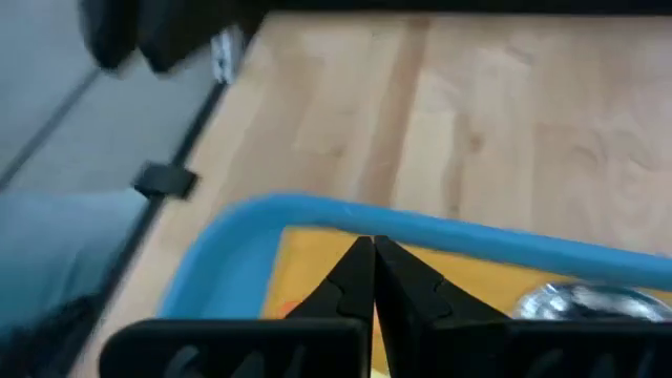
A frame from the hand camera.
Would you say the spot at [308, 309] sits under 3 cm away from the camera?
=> No.
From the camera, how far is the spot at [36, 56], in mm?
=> 1939
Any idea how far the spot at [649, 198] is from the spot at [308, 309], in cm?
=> 25.5
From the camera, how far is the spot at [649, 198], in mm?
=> 213
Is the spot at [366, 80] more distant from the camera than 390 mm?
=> No.
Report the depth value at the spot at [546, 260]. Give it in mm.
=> 190
